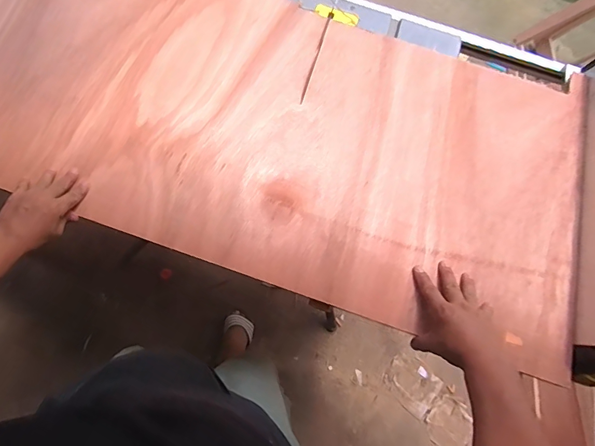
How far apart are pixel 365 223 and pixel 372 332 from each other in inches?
39.25

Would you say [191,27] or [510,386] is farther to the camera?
[191,27]

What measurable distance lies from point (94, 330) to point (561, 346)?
1.333 m

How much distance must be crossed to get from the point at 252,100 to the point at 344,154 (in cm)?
20.0

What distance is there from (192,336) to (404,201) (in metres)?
1.008

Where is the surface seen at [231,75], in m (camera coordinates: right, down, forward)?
(-0.129, -0.286, 0.720)

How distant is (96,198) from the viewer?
614mm

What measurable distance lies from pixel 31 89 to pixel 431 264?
78.2 cm

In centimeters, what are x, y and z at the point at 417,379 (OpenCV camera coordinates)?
(42.8, 57.0, 153.2)

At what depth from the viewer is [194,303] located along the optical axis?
1434 millimetres

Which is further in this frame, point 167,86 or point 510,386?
point 167,86

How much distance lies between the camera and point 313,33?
77.3 cm

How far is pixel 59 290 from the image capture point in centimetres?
133.1

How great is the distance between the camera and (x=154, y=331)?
139.0 centimetres

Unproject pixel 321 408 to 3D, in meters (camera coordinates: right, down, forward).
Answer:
(0.072, 0.645, 1.423)

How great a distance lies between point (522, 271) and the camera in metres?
0.712

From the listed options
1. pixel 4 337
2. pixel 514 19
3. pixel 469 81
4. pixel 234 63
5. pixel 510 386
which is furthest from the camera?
pixel 514 19

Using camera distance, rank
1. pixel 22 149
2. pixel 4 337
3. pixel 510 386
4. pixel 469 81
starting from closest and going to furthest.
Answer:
pixel 510 386 → pixel 22 149 → pixel 469 81 → pixel 4 337

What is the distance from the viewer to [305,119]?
2.365 feet

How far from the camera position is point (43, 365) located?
4.133 feet

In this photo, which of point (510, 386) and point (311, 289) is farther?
point (311, 289)

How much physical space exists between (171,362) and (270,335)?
1.027m

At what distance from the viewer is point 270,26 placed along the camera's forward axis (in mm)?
762
